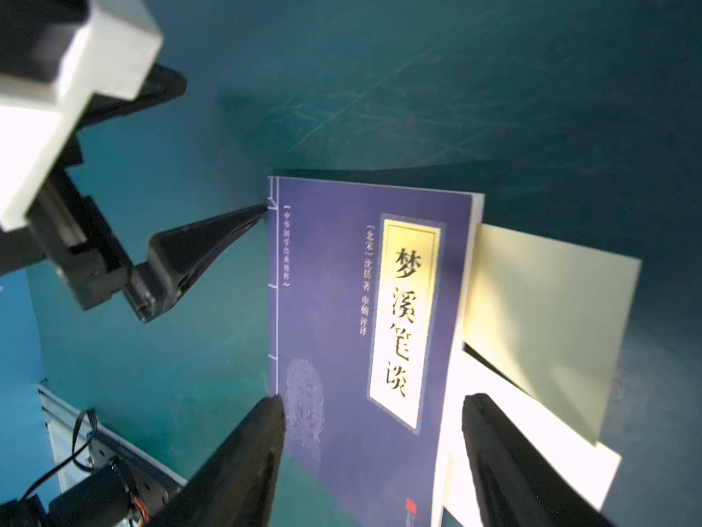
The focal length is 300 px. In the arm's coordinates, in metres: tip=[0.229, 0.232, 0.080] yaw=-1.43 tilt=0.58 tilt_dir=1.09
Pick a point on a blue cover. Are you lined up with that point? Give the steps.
Blue cover: at (371, 456)
Spot straight below the gripper: (422, 350)
Gap right in the image ≈ -0.030 m
Gap up in the image ≈ -0.068 m
Image right, in the arm's axes = (cos(yaw), sin(yaw)) = (cos(-1.43), sin(-1.43)) = (0.140, -0.990)
Image up, in the arm's axes = (-sin(yaw), cos(yaw)) = (0.990, 0.140)
Move = gap right × image right + gap up × image up = -0.030 × (0.140, -0.990) + (-0.068) × (0.990, 0.140) = (-0.072, 0.020) m
Target = tip + move = (0.229, 0.232) + (-0.072, 0.020) = (0.157, 0.252) m
Length of the move = √((-0.072)² + 0.020²) = 0.075 m
Lined up (within 0.02 m)? 0.075 ≥ 0.02, so no
